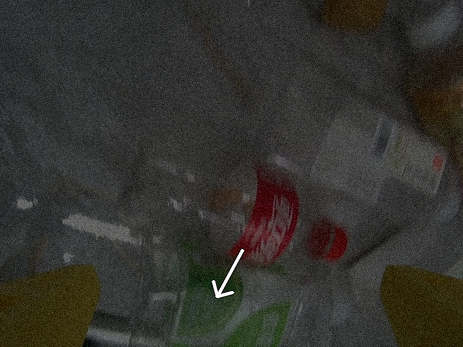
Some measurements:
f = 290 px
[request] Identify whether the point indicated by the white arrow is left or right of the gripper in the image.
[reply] left
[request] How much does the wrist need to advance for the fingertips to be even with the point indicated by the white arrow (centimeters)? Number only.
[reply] 5.1
